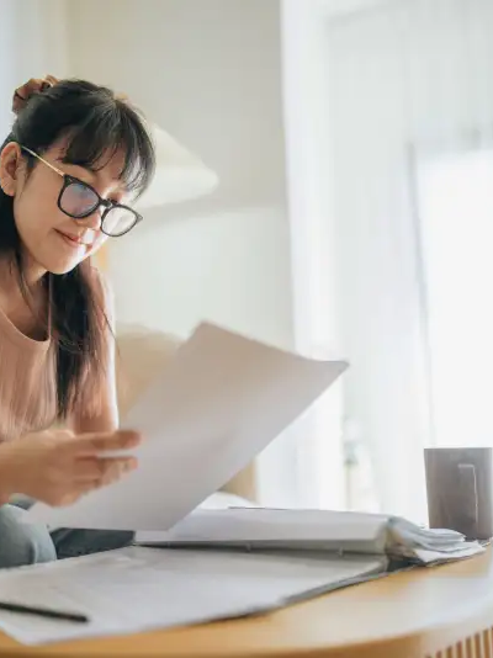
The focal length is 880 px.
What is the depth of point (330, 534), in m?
0.829
